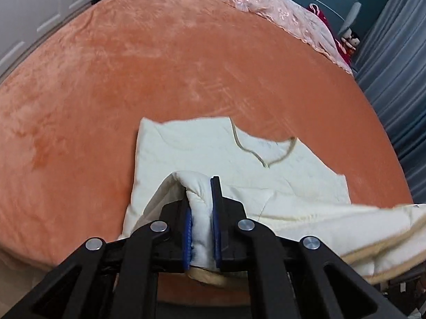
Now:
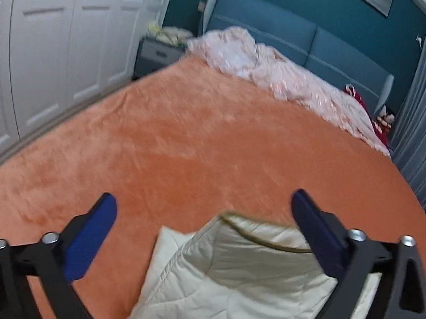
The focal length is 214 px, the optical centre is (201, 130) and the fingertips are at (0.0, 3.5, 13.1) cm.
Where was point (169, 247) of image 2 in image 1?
[152, 134]
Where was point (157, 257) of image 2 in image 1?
[142, 144]
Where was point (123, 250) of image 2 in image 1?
[108, 138]
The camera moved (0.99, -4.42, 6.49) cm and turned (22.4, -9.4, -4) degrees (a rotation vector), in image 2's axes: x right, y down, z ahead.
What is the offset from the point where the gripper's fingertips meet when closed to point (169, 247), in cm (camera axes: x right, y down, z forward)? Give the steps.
Match in image 1: (152, 134)
Lens distortion: too large to triangulate
Depth by eye ≈ 29.5 cm
Right of the camera ≈ -4.9 cm
Down from the camera ≈ 18.2 cm
From the fingertips = (right, down, depth) − fingertips = (-4.9, 18.2, 29.5) − (0.0, 3.5, 13.1) = (-4.9, 14.7, 16.4) cm
Would the fingertips close on that exact spot? no
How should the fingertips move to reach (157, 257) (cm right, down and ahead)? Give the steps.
Match in image 1: (142, 144)
Lens distortion: too large to triangulate
Depth by eye ≈ 27.5 cm
Right of the camera ≈ -6.6 cm
Down from the camera ≈ 19.2 cm
From the fingertips = (right, down, depth) − fingertips = (-6.6, 19.2, 27.5) − (0.0, 3.5, 13.1) = (-6.6, 15.7, 14.4) cm
Would the fingertips close on that exact spot? no
